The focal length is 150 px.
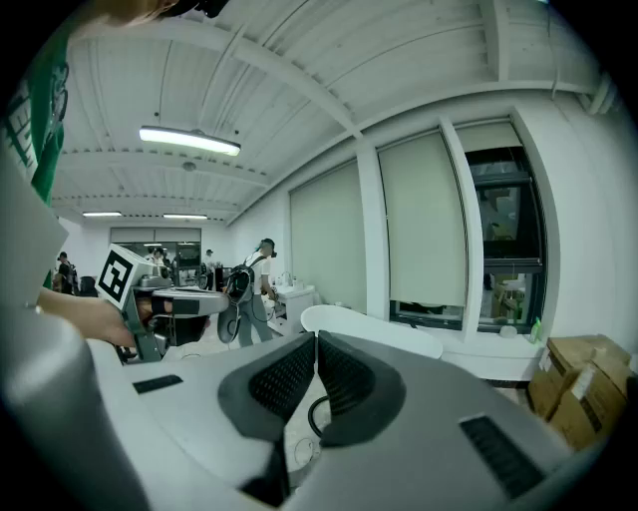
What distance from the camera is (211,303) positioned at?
166 millimetres

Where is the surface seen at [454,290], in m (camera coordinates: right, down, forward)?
(1.219, 0.299, 1.090)

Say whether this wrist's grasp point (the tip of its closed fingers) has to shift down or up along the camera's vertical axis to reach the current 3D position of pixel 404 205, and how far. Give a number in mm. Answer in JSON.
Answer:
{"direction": "up", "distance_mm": 602}

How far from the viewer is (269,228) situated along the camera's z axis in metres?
2.921

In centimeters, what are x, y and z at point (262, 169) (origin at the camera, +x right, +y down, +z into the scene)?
(-99.3, -153.7, 229.6)

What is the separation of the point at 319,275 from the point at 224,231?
14.241 ft

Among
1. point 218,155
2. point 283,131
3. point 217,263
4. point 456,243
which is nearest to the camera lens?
point 456,243

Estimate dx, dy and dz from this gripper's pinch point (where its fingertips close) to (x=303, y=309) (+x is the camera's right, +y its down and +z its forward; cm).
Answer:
(-21.7, 64.8, 186.2)

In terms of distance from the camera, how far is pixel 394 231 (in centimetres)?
149.3

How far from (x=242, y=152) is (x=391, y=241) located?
7.597ft

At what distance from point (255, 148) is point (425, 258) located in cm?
249.0

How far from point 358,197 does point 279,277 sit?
1.765 metres

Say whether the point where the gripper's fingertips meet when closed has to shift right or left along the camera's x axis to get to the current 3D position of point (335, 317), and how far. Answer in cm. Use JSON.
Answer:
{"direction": "right", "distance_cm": 17.2}

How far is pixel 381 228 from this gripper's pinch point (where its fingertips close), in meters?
1.525

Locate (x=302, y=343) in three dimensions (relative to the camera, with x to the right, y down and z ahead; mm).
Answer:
(-12, 59, 96)

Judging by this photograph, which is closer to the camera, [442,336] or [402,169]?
[442,336]

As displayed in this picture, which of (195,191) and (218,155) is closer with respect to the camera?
(218,155)

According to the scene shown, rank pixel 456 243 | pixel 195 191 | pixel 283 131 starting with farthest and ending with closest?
1. pixel 195 191
2. pixel 283 131
3. pixel 456 243

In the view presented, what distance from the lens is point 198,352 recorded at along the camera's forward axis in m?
1.424

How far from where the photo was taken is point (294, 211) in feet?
8.549

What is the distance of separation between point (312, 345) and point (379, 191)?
169.7cm

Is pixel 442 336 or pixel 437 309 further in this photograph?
pixel 437 309

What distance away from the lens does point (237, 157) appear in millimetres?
1855

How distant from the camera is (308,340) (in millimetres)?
101

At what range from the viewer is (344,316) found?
1553 millimetres

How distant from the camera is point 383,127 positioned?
1.266 meters

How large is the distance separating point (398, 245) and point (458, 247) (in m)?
0.578
